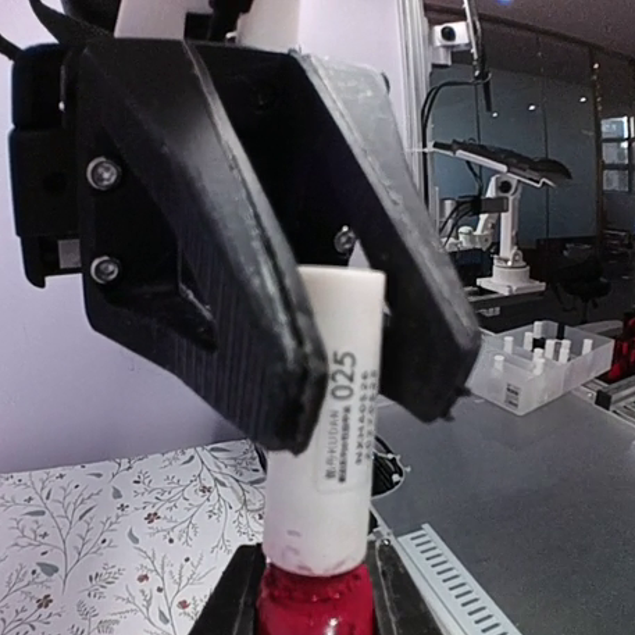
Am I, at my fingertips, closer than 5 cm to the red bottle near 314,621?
yes
